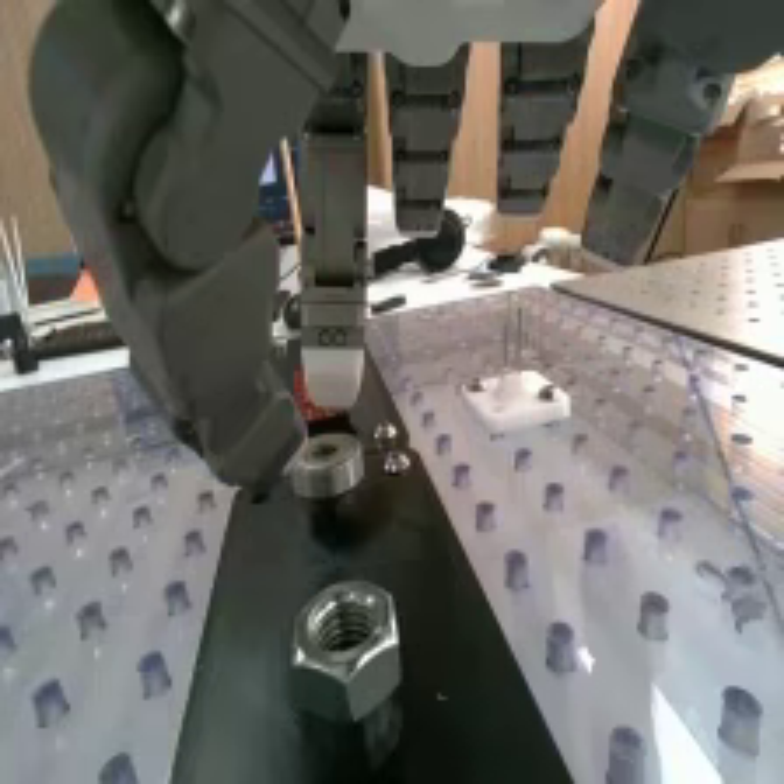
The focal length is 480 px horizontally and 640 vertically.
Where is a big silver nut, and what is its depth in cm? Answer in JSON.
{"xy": [334, 666], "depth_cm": 7.9}
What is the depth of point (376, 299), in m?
0.853
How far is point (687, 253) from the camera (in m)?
2.924
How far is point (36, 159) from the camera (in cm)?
227.5
